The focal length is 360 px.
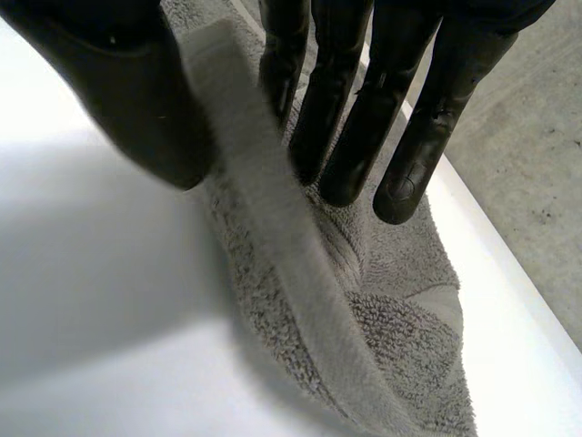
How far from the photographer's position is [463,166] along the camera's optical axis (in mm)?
648

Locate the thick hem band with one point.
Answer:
[274, 255]

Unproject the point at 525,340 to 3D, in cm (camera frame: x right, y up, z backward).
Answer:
(30.8, -16.2, -46.0)

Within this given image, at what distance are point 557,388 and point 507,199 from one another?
0.295 m

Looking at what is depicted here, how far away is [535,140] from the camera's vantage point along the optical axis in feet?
1.901

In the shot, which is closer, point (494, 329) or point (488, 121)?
point (494, 329)

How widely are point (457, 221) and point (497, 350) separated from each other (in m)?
0.188

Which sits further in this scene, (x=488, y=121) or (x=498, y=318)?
(x=488, y=121)

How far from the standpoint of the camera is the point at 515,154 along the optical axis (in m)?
0.597

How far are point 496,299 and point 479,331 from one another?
0.300 feet

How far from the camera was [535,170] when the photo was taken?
0.582 metres

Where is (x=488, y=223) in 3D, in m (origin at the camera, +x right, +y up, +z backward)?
(0.341, -0.014, -0.605)

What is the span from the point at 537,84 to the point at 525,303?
349 millimetres

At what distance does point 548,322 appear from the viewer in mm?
539

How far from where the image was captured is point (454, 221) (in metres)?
0.516

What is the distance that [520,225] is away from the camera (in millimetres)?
599

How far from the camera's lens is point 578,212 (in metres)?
0.550

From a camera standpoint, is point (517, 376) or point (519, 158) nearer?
point (517, 376)
